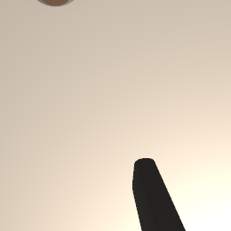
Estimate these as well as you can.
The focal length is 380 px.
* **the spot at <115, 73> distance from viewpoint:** 19.1 inches
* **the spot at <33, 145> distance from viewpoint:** 20.8 inches
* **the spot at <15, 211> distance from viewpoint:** 23.3 inches
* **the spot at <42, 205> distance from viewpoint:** 23.3 inches
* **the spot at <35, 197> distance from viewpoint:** 22.9 inches
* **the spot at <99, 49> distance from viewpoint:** 18.3 inches
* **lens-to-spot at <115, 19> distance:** 17.6 inches
